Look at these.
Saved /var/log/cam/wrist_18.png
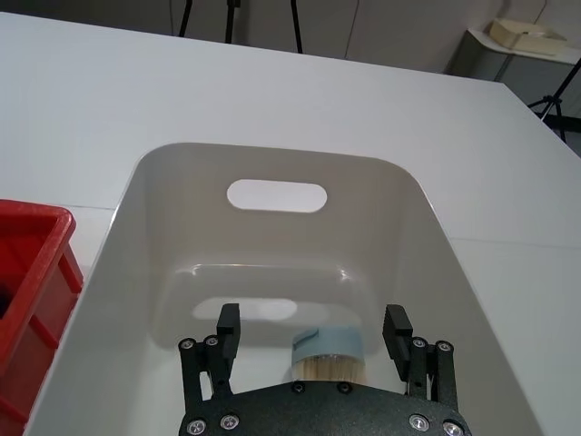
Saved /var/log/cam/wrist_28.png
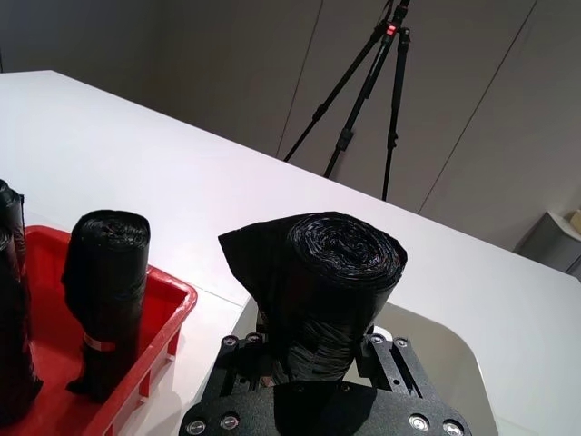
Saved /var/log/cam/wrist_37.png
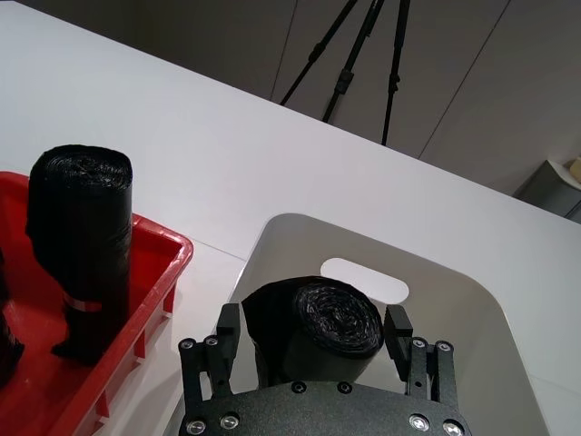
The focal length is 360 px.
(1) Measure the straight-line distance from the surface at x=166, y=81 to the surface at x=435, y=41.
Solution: Approximately 206.4 cm.
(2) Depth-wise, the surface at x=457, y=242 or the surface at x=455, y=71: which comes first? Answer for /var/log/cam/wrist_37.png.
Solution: That would be the surface at x=457, y=242.
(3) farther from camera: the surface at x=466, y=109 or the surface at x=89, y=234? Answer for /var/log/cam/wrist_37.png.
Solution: That's the surface at x=466, y=109.
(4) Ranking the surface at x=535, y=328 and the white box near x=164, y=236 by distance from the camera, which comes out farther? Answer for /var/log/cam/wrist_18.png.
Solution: The surface at x=535, y=328 is the farther one.
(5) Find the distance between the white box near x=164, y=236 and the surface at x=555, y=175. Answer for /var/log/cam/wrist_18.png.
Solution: ~64.4 cm
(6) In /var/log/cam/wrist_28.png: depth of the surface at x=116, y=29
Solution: About 185.1 cm from the camera.
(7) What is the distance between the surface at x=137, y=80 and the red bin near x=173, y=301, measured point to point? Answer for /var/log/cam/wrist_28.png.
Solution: Looks like 217.4 cm.
